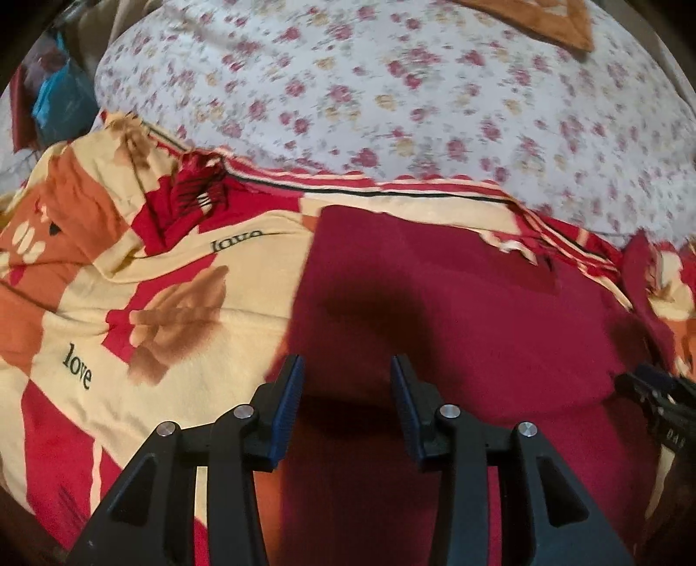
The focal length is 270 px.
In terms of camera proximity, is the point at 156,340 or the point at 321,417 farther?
the point at 156,340

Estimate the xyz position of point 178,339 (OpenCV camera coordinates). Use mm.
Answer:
(-127, 36, 168)

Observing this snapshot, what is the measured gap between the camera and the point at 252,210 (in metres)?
0.285

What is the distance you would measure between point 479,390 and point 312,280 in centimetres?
12.9

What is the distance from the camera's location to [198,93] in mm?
268

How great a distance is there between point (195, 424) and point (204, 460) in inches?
3.43

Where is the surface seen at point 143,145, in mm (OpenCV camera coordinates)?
(-289, -207, 252)

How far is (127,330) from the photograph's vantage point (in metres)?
0.174

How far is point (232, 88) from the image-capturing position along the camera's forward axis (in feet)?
0.879

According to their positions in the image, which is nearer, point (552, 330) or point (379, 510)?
point (379, 510)

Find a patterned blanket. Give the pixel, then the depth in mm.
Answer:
(174, 279), 218 mm

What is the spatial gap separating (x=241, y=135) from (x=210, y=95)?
0.320 feet

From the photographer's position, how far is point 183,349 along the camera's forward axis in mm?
160

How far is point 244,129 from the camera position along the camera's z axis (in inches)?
11.39

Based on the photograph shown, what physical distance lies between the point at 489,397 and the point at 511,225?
240mm

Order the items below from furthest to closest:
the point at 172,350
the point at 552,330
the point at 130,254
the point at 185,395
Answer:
1. the point at 130,254
2. the point at 552,330
3. the point at 172,350
4. the point at 185,395

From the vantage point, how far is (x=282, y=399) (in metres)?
0.083

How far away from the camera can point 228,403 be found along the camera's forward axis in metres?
0.142
